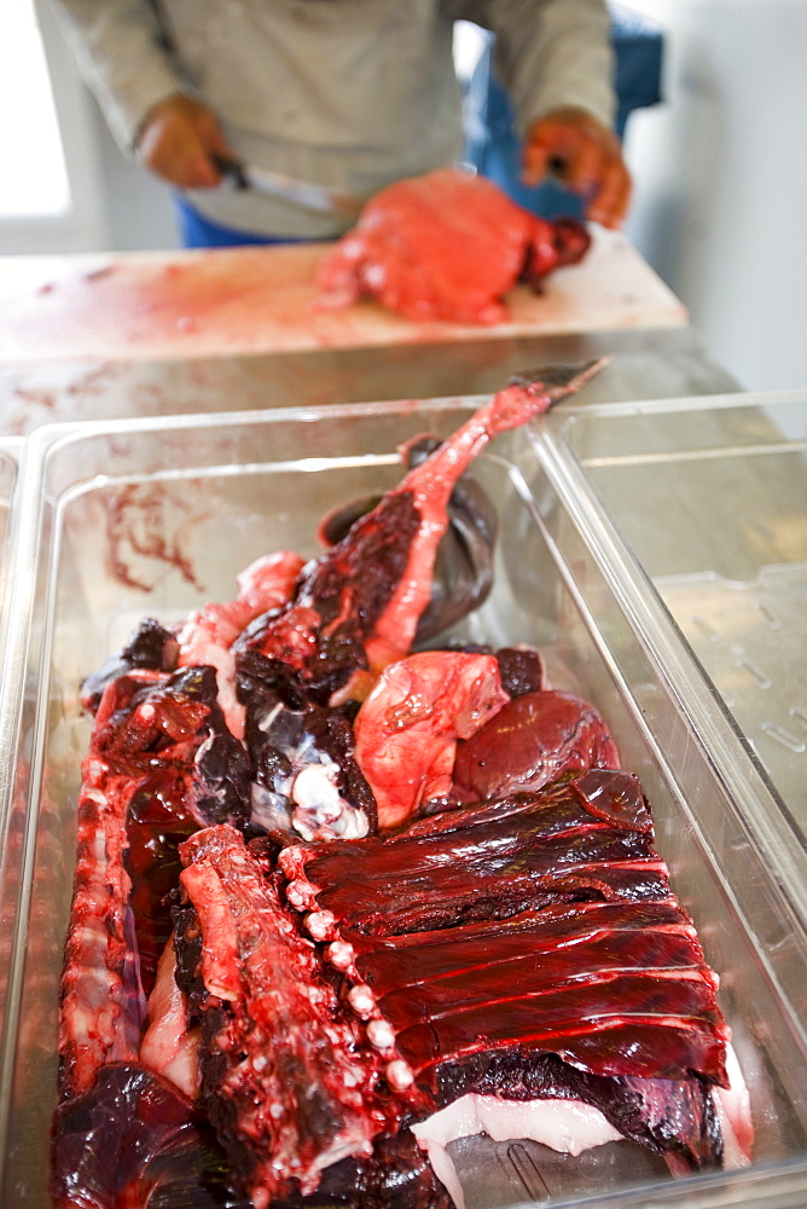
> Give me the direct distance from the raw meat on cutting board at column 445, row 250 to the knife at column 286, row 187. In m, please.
approx 0.35 meters
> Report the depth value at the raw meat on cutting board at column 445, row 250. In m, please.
It's 1.69 meters away.
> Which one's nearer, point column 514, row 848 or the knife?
Point column 514, row 848.
